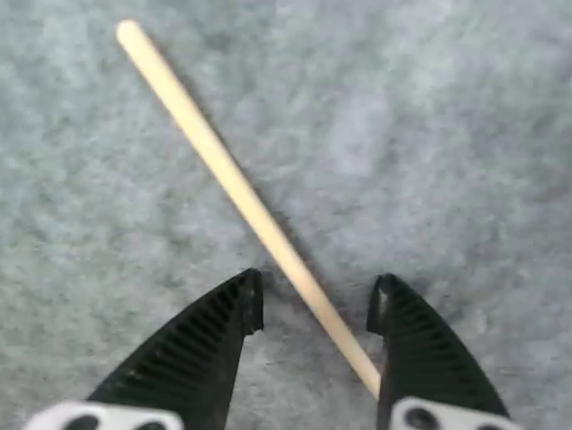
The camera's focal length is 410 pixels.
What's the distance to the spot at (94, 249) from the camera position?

13.0 centimetres.

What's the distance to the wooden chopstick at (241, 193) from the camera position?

11.9 centimetres.

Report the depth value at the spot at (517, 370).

15.0 centimetres.

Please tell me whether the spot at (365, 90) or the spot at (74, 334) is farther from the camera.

The spot at (74, 334).

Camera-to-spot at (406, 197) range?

12.2 centimetres.

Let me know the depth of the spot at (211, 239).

13.0 centimetres.

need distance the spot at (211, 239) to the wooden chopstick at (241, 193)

2.0 centimetres.

